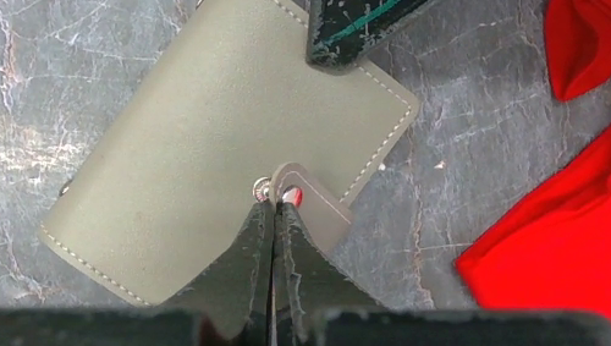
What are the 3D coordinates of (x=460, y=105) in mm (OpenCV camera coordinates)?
(59, -26, 204)

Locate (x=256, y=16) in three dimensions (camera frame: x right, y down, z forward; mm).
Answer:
(-15, -48, 161)

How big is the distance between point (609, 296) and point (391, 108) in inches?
5.33

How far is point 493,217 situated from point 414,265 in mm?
38

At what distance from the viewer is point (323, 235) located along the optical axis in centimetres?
16.9

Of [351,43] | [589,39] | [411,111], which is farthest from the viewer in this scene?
[589,39]

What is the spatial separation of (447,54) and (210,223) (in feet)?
0.36

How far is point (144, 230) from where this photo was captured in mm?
161

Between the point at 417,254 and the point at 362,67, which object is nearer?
the point at 362,67

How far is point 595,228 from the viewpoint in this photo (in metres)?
0.21

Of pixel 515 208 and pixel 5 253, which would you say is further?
pixel 515 208

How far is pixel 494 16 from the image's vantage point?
0.663 ft

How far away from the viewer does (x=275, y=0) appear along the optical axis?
16.2 cm

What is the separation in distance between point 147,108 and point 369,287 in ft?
0.35

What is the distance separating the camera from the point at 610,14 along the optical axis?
198mm

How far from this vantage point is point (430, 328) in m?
0.03

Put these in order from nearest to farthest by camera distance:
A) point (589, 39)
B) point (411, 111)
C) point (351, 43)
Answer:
point (351, 43) → point (411, 111) → point (589, 39)

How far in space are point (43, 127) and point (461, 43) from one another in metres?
0.15

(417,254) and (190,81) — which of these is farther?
(417,254)

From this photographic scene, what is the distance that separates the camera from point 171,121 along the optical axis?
0.16 meters

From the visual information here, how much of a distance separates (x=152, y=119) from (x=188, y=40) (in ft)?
0.09

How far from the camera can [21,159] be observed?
0.17 metres

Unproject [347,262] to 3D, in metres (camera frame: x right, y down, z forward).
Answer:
(0.016, 0.034, 0.203)
